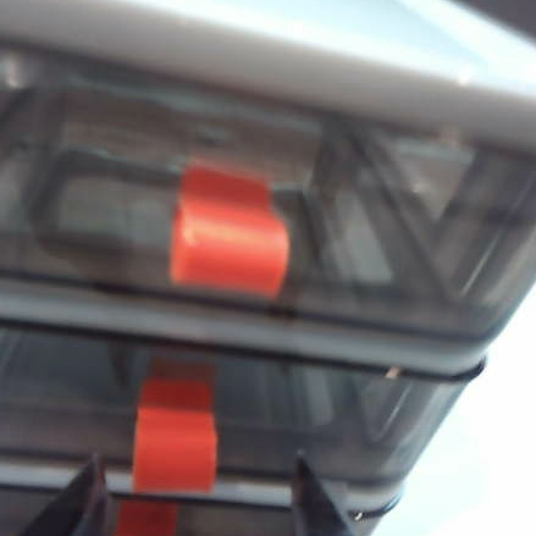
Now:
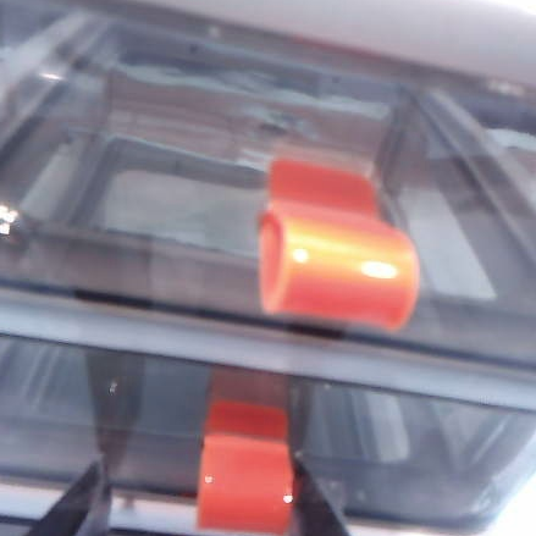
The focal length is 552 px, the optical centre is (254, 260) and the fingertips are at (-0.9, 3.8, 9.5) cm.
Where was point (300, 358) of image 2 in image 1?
[213, 328]
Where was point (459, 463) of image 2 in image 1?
[373, 427]
